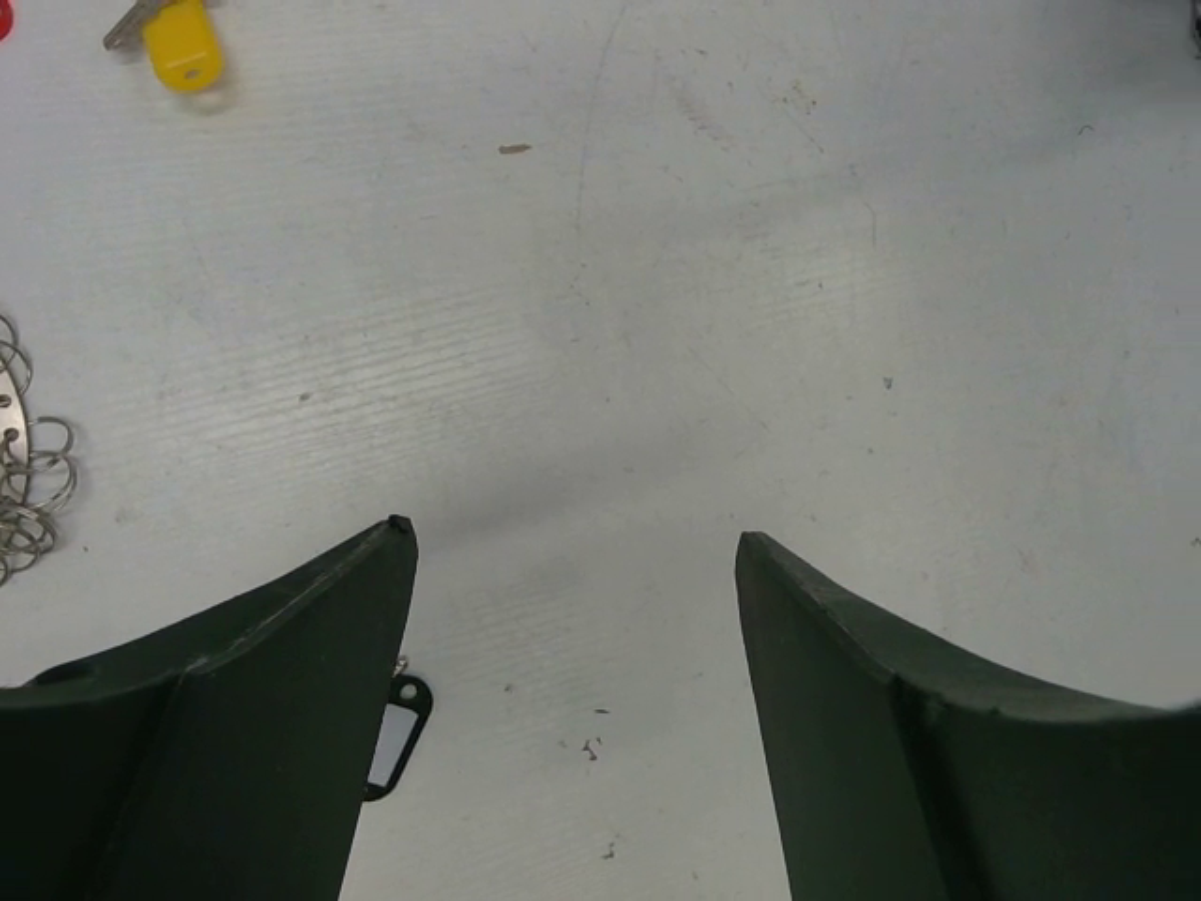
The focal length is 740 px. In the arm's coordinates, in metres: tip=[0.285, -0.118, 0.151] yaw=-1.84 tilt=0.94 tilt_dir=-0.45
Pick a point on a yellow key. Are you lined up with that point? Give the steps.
Yellow key: at (181, 38)
Spot straight below the gripper: (502, 513)
Gap right in the picture ≈ -0.112 m
Gap up in the picture ≈ 0.161 m
Picture right, in the arm's axes = (cos(yaw), sin(yaw)) = (cos(-1.84), sin(-1.84)) = (-0.266, -0.964)
Picture up, in the arm's axes = (-sin(yaw), cos(yaw)) = (0.964, -0.266)
Move = gap right × picture right + gap up × picture up = -0.112 × (-0.266, -0.964) + 0.161 × (0.964, -0.266) = (0.185, 0.065) m
Goal = tip + move = (0.285, -0.118) + (0.185, 0.065) = (0.470, -0.053) m
Distance to move = √(0.185² + 0.065²) = 0.196 m
Lined up (within 0.02 m)? 0.196 ≥ 0.02, so no
